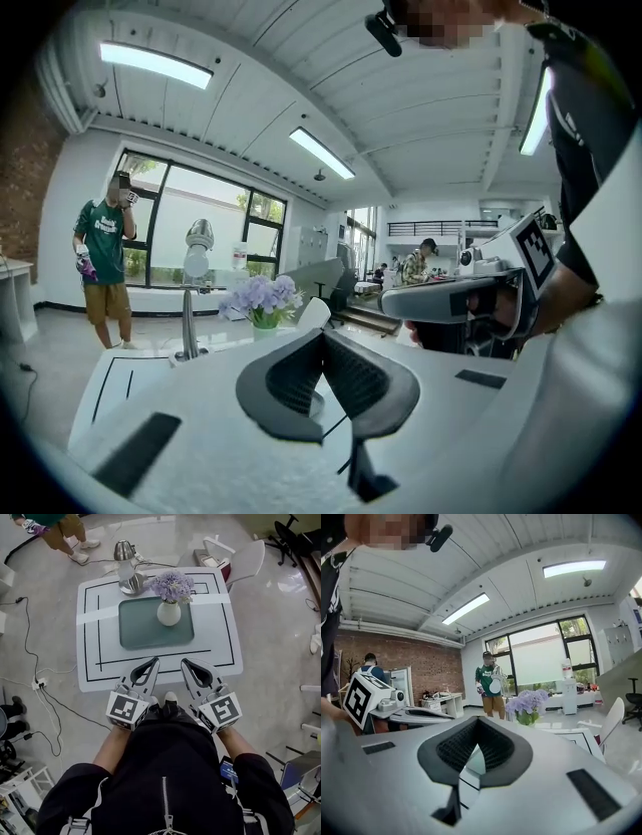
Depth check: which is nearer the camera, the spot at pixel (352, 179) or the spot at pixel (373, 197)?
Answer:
The spot at pixel (352, 179) is nearer the lens.
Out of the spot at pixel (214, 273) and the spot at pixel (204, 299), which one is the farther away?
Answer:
The more distant is the spot at pixel (214, 273).
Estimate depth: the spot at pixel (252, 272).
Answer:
I'd estimate 3.09 m.
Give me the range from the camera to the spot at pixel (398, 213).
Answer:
Estimated at 5.58 m.
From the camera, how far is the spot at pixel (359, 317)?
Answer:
Depth: 2.77 m.
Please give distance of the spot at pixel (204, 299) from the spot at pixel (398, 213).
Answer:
They're about 6.56 m apart.
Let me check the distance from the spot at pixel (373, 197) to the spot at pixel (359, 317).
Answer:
I get 2.62 m.
